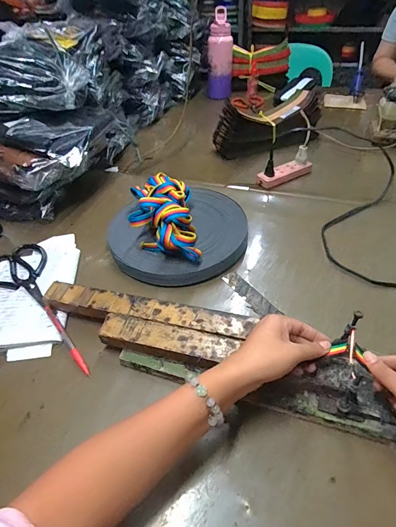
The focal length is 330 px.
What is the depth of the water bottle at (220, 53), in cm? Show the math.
Endpoints: (220, 5), (220, 100)
Actual size ≈ 34.2 cm
Apparent size = 100 - 5 = 95 px
Distance from the camera = focal length · actual size / apparent size = 330 · 34.2 / 95 = 118.8 cm
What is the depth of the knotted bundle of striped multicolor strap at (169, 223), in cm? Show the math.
Endpoints: (163, 173), (164, 253)
Actual size ≈ 14.2 cm
Apparent size = √((164 - 163)² + (253 - 173)²) = 80 px
Distance from the camera = focal length · actual size / apparent size = 330 · 14.2 / 80 = 58.6 cm
